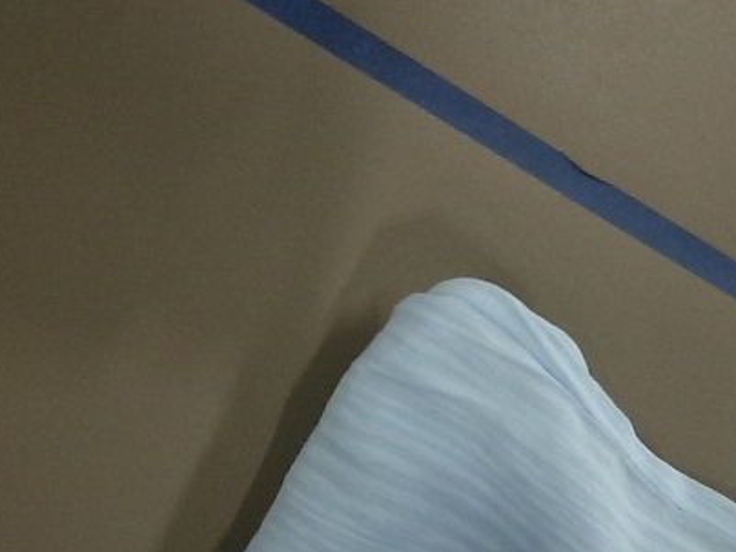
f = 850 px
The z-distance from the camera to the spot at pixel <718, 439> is 242 millimeters.
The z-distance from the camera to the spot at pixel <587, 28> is 225 millimeters.
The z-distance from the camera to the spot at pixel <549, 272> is 224 millimeters.
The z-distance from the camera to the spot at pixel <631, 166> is 230 millimeters.
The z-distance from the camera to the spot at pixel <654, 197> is 233 millimeters.
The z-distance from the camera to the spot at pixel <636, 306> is 232 millimeters.
